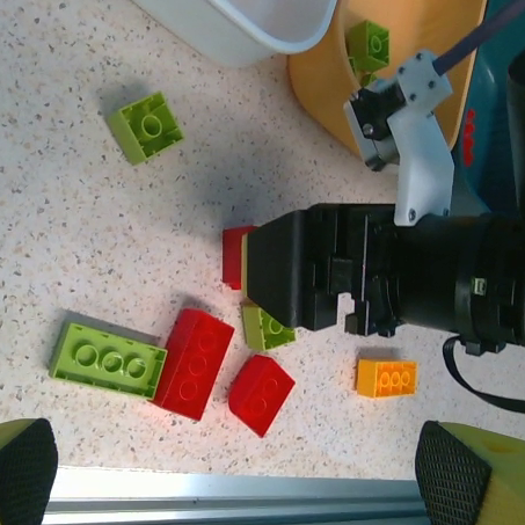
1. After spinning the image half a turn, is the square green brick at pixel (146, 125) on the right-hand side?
yes
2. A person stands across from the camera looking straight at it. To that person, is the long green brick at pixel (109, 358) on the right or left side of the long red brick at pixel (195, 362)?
right
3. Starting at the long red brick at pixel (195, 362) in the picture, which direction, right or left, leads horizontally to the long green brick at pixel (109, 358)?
left
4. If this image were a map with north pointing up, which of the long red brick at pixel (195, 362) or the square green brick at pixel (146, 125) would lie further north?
the square green brick
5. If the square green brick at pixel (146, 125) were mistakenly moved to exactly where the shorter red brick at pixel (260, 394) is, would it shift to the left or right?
right
